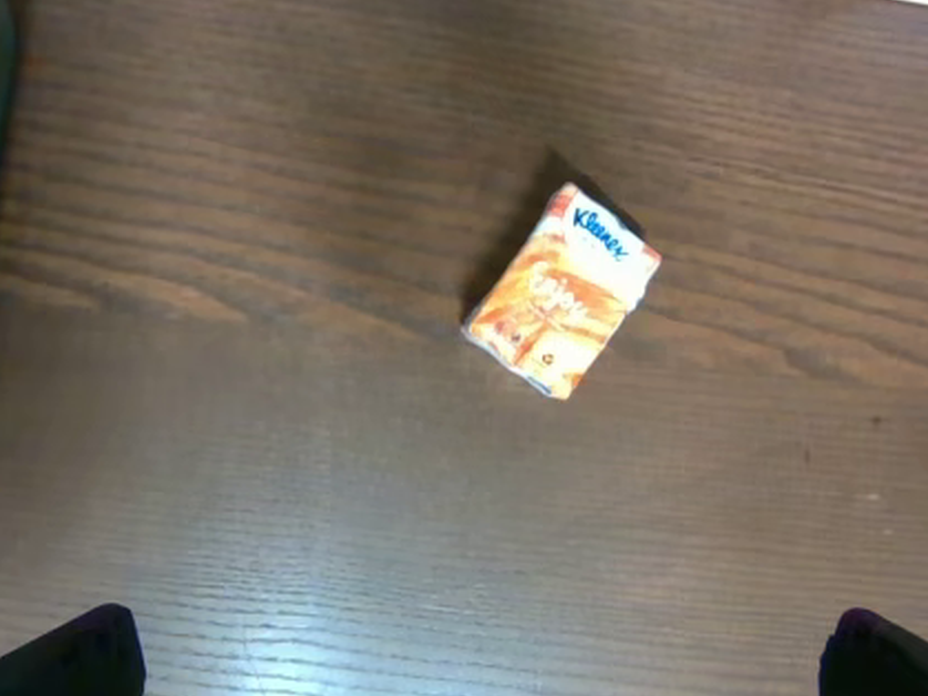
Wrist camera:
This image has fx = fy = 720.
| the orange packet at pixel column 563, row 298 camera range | 289 mm |
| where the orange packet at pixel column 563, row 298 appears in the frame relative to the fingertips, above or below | above |
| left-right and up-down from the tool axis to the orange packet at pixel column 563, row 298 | 34 mm to the right; 20 mm down |
